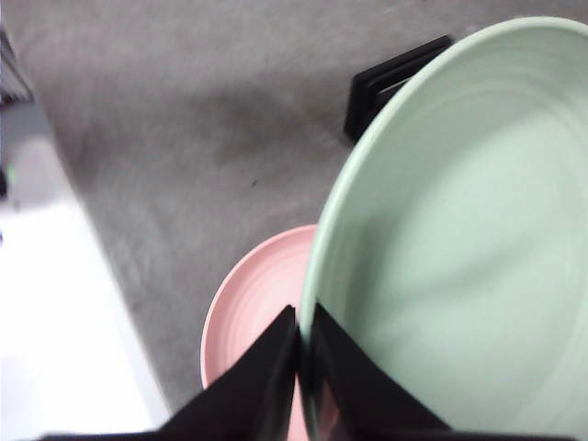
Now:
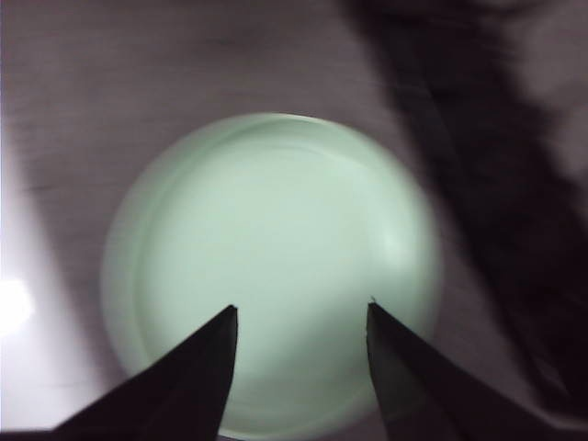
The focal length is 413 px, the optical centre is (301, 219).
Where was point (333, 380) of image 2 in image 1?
out of view
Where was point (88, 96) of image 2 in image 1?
[170, 239]
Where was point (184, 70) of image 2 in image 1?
[236, 209]
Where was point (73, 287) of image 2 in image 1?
[160, 385]
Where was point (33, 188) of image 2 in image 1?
[132, 309]
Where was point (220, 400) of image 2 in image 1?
on the gripper
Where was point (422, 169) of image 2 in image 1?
hidden
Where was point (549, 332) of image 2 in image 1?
out of view
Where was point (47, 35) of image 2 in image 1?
[143, 202]
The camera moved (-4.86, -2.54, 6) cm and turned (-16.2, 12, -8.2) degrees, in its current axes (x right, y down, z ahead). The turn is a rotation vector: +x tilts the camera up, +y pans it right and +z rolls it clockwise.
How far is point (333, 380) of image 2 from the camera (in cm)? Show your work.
Match in image 1: out of view, so can't triangulate
Estimated depth ~ 28.6 cm
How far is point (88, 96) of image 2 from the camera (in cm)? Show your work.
Match in image 1: (170, 239)
Lens distortion: small
Without the rotation = (170, 239) rotated by (16.2, -12, 8.2) degrees = (67, 88)
Parallax in x = 67 - 88 = -21 px
Pixels from centre = 67 - 301 = -234 px
Depth = (focal length * move right - pixels from centre * move ahead) / parallax = (413 * (-4.86) - (-234) * 6) / (-21) = (-2007.18 - (-1404)) / (-21) = -603.18 / (-21) = 28.7 cm
